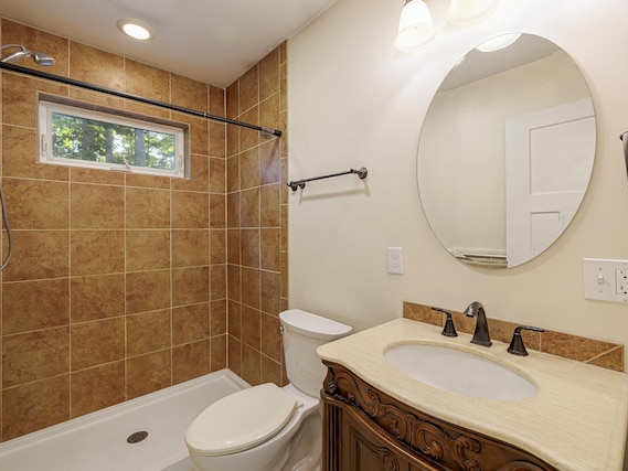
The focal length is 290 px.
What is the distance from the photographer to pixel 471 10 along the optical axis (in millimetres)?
959

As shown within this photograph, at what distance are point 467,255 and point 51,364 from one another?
7.74 ft

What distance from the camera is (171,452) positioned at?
63.0 inches

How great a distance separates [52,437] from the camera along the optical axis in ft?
5.56

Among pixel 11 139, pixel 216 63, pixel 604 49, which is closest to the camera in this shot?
pixel 604 49

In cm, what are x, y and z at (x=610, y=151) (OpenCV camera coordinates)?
(80, -23, 79)

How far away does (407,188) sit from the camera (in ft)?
4.00

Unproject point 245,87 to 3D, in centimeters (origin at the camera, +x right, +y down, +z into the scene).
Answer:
(-52, -112, 218)

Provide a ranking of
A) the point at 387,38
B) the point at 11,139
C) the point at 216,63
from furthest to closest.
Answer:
the point at 216,63
the point at 11,139
the point at 387,38

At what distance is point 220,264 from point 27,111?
4.91ft

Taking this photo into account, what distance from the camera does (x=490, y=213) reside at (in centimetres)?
102

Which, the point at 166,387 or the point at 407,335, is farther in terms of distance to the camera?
the point at 166,387

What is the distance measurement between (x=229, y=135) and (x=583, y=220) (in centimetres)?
228

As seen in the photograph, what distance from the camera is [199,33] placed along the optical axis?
5.66 ft

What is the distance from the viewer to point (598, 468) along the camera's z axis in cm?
45

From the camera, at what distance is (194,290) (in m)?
2.27

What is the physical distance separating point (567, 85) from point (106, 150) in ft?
8.05

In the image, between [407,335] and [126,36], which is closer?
[407,335]

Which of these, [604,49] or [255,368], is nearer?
[604,49]

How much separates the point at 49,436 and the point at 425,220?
2423mm

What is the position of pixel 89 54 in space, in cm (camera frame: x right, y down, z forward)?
(-143, -115, 183)

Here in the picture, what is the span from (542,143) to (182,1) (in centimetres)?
175

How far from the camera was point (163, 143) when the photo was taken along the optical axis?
223 cm
